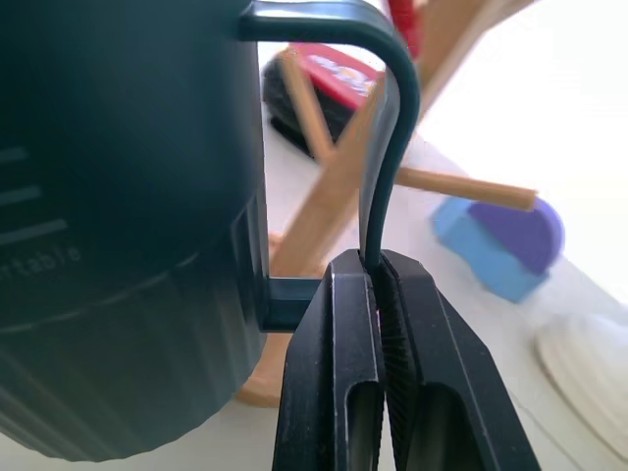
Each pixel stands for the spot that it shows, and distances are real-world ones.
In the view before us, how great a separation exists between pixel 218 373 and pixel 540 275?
0.392 meters

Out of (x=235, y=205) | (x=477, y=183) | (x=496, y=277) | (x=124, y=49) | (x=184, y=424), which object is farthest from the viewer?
(x=496, y=277)

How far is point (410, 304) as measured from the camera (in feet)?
0.228

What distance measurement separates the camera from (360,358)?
0.199 ft

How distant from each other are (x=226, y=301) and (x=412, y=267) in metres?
0.039

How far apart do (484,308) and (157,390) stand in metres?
0.377

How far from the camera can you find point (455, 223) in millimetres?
406

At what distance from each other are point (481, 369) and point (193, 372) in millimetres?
59

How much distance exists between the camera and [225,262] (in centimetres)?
7.5

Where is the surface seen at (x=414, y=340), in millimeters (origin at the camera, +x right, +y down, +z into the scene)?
(17, 17, 64)

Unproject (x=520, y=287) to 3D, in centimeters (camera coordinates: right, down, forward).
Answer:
(22.3, 5.6, 40.5)

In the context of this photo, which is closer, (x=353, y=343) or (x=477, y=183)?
(x=353, y=343)

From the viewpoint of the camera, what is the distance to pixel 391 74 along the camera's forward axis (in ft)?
0.207

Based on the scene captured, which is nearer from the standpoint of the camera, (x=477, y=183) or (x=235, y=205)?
(x=235, y=205)

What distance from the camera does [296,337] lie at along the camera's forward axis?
6.7 centimetres

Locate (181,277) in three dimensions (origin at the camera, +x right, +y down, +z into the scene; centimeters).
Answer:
(-2.3, 0.8, 6.8)

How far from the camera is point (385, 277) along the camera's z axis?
0.081 metres

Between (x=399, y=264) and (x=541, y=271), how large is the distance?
0.373 meters

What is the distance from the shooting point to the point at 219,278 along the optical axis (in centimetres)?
7.5

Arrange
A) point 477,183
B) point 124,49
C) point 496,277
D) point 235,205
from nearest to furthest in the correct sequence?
point 124,49 < point 235,205 < point 477,183 < point 496,277

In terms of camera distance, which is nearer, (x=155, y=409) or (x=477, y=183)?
(x=155, y=409)

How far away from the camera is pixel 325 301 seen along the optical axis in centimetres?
7.4
